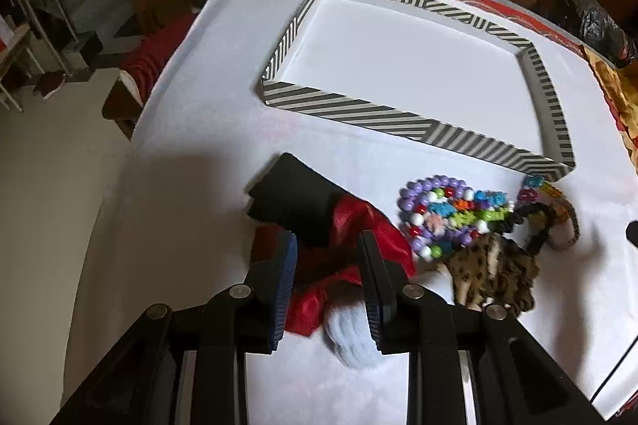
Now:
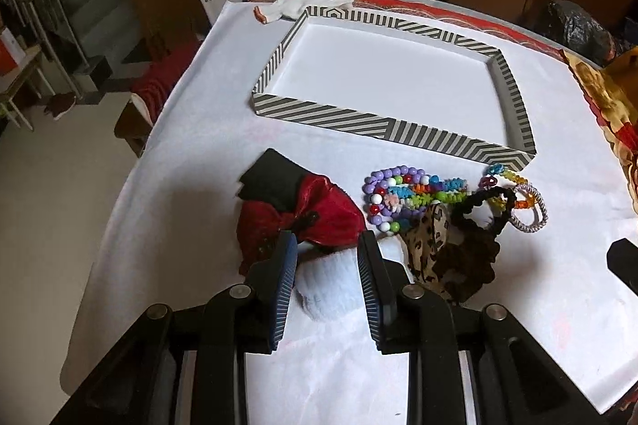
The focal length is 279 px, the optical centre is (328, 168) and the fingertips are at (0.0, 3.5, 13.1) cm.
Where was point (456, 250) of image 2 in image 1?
[499, 276]
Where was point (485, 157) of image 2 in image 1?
[524, 167]
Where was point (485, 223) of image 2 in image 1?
[524, 243]
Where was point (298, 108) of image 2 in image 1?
[320, 101]
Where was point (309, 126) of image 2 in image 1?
[332, 122]
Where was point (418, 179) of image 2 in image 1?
[460, 194]
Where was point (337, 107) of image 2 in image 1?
[368, 103]
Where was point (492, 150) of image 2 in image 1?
[534, 160]
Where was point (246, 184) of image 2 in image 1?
[257, 199]
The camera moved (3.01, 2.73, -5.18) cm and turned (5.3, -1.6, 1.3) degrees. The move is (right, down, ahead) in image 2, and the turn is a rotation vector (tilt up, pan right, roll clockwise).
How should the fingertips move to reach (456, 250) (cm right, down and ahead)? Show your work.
Match in image 1: (499, 276)
Lens distortion: too large to triangulate
Depth by eye ≈ 21.5 cm
Right of the camera ≈ 11.1 cm
Down from the camera ≈ 7.1 cm
From the fingertips = (right, down, depth) - fingertips = (11.1, 7.1, 21.5) - (0.0, 3.5, 13.1) = (11.1, 3.6, 8.4) cm
Between the fingers? no
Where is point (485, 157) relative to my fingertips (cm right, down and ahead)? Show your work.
Match in image 1: (524, 167)
Lens distortion: too large to triangulate
Depth by eye ≈ 27.8 cm
Right of the camera ≈ 17.6 cm
Down from the camera ≈ -1.2 cm
From the fingertips = (right, down, depth) - fingertips = (17.6, -1.2, 27.8) - (0.0, 3.5, 13.1) = (17.6, -4.7, 14.7) cm
Between the fingers? no
